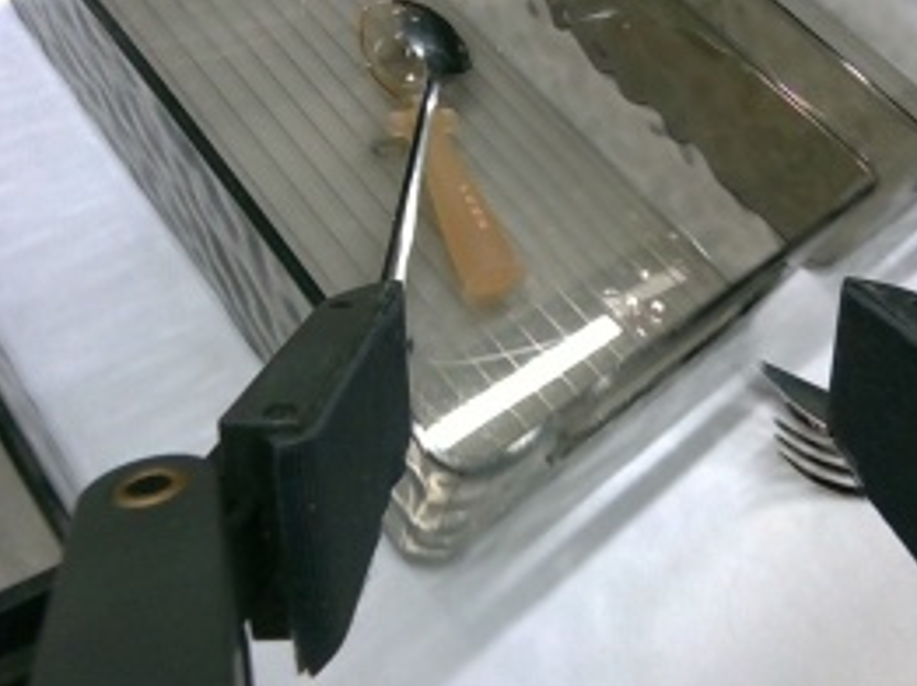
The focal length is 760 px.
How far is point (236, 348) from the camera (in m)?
0.221
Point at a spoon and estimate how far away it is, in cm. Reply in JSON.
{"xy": [418, 124], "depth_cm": 27.2}
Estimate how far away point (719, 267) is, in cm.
28.1
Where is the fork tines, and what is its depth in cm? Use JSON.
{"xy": [803, 428], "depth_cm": 25.0}
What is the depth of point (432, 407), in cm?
22.4
